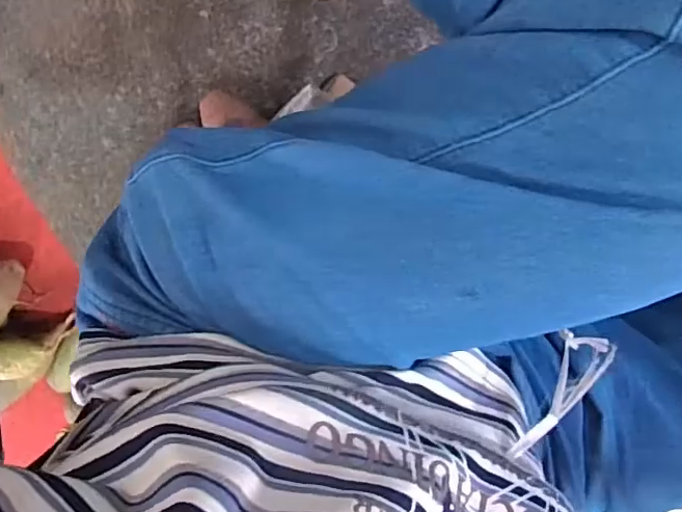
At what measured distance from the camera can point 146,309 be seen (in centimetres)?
34.0

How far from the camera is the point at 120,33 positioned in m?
0.572

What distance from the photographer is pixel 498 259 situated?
223 millimetres

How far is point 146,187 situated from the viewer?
1.129 ft

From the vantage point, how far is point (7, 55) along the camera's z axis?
0.566m

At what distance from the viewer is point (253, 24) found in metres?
0.581

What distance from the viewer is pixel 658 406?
39.9 cm

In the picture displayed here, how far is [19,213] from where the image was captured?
675mm
